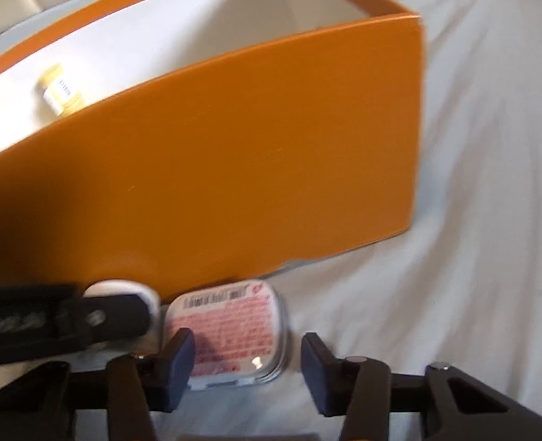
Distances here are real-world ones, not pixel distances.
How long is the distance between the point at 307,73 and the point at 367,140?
0.127ft

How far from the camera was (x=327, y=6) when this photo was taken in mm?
198

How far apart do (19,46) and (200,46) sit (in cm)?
15.8

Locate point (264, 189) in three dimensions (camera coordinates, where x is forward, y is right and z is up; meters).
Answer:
(0.146, -0.002, 0.012)

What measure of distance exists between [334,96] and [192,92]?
0.046 m

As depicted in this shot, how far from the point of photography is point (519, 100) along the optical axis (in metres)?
0.250

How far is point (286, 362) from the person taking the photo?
0.161 metres

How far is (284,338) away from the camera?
16.2 centimetres

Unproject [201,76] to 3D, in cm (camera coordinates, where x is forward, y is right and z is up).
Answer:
(10.6, -2.0, 4.2)

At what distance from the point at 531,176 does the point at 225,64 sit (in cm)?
20.5

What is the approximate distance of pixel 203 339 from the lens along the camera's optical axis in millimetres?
158

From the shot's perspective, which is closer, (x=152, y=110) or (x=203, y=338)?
(x=152, y=110)

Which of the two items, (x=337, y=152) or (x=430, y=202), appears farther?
(x=430, y=202)

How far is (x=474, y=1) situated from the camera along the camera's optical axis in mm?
388

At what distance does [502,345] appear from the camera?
0.149 m

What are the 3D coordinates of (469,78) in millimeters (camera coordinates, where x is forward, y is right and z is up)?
(275, 167, 121)

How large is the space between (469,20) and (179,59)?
31.9cm

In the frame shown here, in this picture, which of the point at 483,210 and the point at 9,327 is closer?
the point at 9,327

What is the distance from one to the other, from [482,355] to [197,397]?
0.133 meters

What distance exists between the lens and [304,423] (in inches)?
5.67

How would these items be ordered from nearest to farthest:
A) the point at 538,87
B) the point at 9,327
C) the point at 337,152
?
the point at 9,327, the point at 337,152, the point at 538,87

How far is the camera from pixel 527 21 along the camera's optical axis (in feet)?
1.140

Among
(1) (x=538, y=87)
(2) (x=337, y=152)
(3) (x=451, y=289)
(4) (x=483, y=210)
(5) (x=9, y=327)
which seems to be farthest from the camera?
(1) (x=538, y=87)
